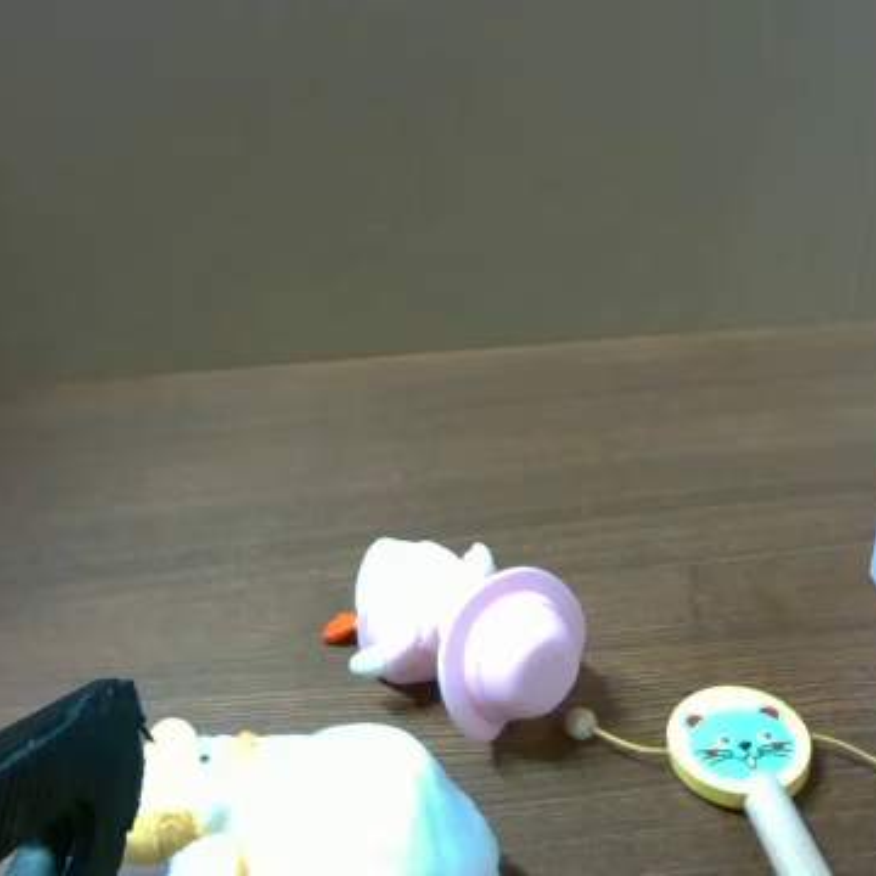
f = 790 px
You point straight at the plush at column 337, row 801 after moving 5.0 centimetres to the left and 10.7 centimetres down.
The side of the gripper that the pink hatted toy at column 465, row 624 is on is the left.
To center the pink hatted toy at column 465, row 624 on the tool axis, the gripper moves 2.1 centimetres to the left and 11.0 centimetres down.
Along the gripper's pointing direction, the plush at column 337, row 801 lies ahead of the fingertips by 7.5 centimetres.
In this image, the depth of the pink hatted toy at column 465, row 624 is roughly 28.0 centimetres.
